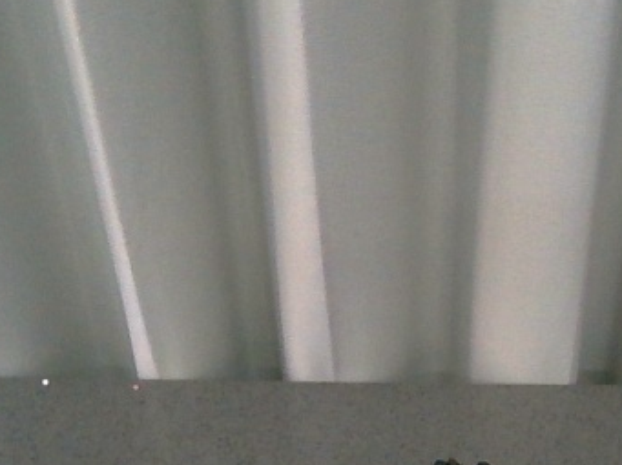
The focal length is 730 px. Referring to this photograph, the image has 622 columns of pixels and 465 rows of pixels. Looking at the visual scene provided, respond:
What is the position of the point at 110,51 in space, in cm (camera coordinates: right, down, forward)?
(-13.2, -11.8, 51.6)

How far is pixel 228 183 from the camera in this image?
0.594 meters

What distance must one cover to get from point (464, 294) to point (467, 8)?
0.223m

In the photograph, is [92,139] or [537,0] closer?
[537,0]

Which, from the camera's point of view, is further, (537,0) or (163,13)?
(163,13)

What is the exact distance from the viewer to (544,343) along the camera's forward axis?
573 millimetres

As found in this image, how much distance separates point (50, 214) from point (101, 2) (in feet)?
0.654

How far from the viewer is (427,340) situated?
62.7cm

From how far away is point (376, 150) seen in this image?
1.756 feet

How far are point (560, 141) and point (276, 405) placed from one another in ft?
0.991

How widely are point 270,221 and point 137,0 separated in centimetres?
17.7

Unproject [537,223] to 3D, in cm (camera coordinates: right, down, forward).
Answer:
(16.8, -0.7, 53.0)

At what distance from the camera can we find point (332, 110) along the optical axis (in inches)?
20.10

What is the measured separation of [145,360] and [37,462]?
0.401 ft

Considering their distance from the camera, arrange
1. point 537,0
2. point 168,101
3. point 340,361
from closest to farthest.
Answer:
point 537,0, point 168,101, point 340,361

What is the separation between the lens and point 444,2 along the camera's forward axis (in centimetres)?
50.7

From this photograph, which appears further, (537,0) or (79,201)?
(79,201)

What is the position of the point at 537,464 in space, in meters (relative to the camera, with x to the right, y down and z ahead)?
(0.164, 0.167, 0.499)

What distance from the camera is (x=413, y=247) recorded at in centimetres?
58.1

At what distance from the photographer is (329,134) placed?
51.7 centimetres

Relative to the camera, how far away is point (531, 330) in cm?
57.1

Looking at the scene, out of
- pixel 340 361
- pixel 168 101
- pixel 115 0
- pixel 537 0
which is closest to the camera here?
pixel 537 0

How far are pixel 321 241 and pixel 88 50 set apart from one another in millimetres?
201
